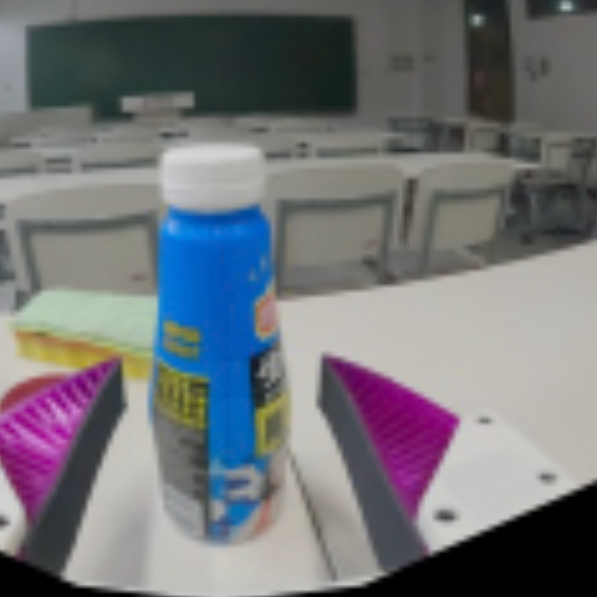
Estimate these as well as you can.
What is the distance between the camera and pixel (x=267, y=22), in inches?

217.0 inches.

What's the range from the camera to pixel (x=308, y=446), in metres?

0.309 metres.

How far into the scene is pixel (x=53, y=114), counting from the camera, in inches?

147.7 inches.

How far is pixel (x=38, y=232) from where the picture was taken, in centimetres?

99.0 centimetres.

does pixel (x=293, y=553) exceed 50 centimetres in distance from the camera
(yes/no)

No.

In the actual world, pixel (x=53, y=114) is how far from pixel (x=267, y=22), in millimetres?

3476 millimetres.

